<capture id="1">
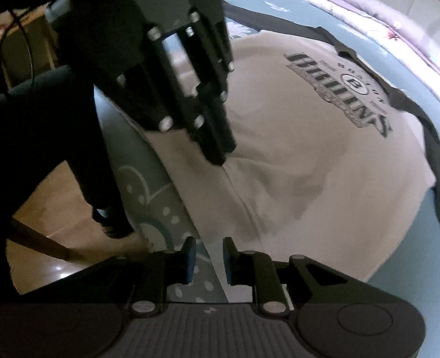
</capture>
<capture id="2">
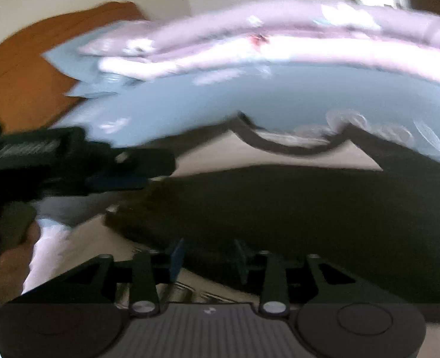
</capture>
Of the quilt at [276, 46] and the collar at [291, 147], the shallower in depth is the collar.
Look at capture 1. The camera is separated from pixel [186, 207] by 7.5 inches.
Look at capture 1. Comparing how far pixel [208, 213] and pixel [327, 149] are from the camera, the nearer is pixel [208, 213].
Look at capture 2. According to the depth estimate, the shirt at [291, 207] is 7.5 inches from the camera.
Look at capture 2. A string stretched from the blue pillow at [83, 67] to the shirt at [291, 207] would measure 44.7 inches.
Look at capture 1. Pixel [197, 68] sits 5.6 inches from the camera.
